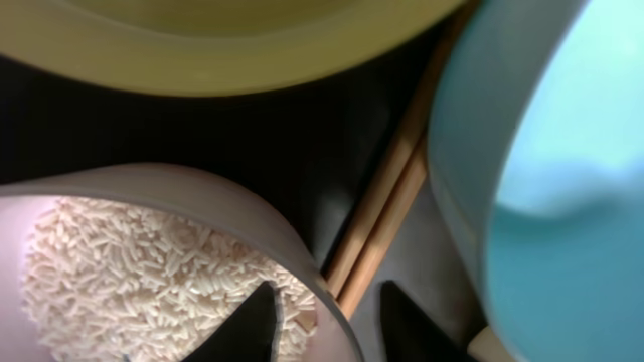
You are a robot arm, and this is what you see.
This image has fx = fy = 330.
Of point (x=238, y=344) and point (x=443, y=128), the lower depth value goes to point (x=238, y=344).
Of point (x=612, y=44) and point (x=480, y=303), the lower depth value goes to point (x=612, y=44).
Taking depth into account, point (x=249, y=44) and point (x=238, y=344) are eight centimetres apart.
